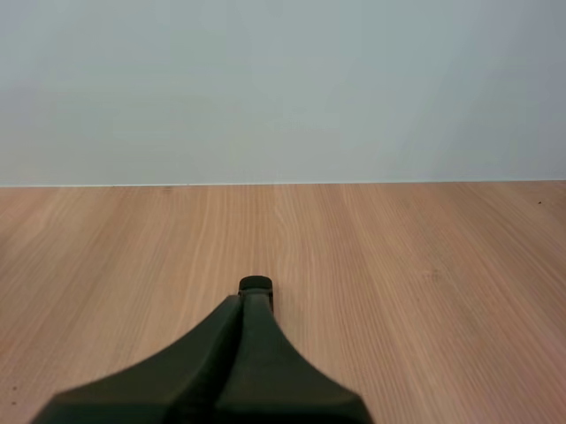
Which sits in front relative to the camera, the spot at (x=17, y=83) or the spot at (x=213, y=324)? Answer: The spot at (x=213, y=324)
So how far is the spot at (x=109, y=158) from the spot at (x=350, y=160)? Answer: 29.2cm
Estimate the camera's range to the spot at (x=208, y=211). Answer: 38.6cm
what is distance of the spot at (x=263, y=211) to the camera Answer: 38.8cm
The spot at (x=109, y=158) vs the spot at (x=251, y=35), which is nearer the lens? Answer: The spot at (x=251, y=35)
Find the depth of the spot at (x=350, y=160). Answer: 42.6cm
